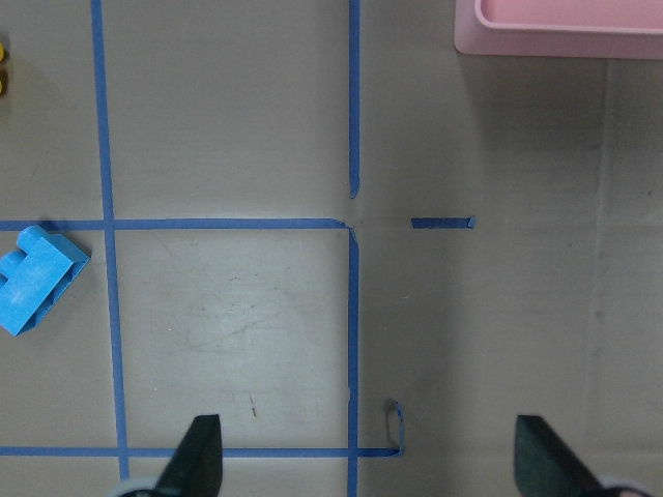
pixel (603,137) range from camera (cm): 45.7
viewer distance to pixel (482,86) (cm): 45.1
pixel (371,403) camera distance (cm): 49.3
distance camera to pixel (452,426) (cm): 49.5
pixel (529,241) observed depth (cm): 47.0
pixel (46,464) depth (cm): 50.4
